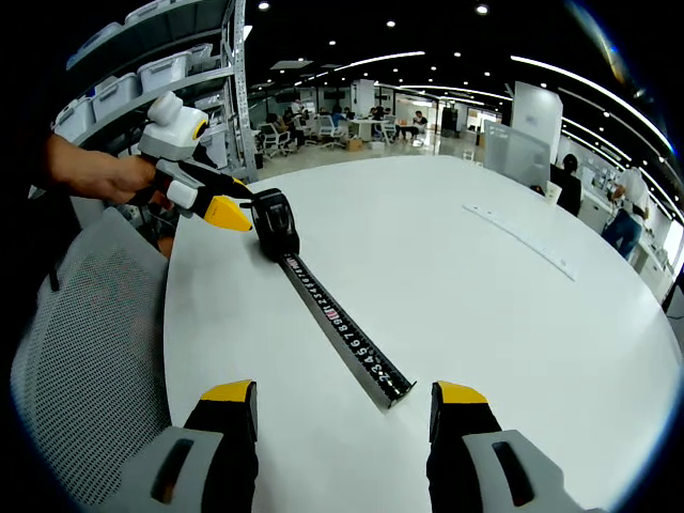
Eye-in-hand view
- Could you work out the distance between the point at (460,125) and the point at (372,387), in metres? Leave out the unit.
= 6.053
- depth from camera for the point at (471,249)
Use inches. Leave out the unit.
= 12.4
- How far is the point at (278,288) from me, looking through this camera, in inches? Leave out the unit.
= 10.1
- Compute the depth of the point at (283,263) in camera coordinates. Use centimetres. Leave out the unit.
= 27.8
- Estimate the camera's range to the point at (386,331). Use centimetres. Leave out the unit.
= 21.0
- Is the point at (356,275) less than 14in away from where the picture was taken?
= Yes
